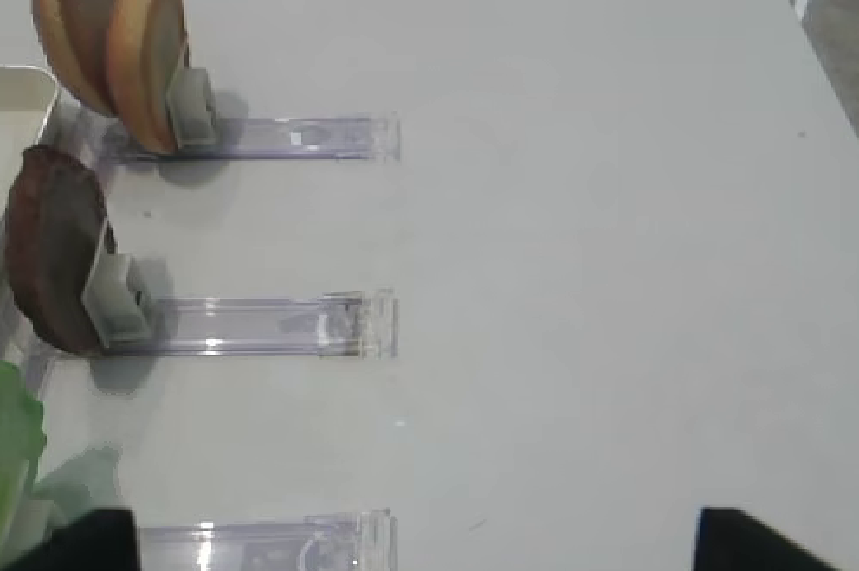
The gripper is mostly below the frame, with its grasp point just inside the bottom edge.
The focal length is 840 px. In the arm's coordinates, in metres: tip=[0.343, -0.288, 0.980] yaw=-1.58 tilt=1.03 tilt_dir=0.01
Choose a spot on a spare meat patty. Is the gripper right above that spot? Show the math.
Spare meat patty: pixel (52, 251)
Where the gripper would land: below the image
Error right in the image ≈ -0.153 m
Error up in the image ≈ 0.202 m
Image right, in the arm's axes = (cos(yaw), sin(yaw)) = (cos(-1.58), sin(-1.58)) = (-0.009, -1.000)
Image up, in the arm's axes = (-sin(yaw), cos(yaw)) = (1.000, -0.009)
Move = error right × image right + error up × image up = -0.153 × (-0.009, -1.000) + 0.202 × (1.000, -0.009) = (0.203, 0.151) m
Target = tip + move = (0.343, -0.288) + (0.203, 0.151) = (0.546, -0.137) m
Length of the move = √(0.203² + 0.151²) = 0.253 m
Lined up (within 0.02 m)? 0.253 ≥ 0.02, so no
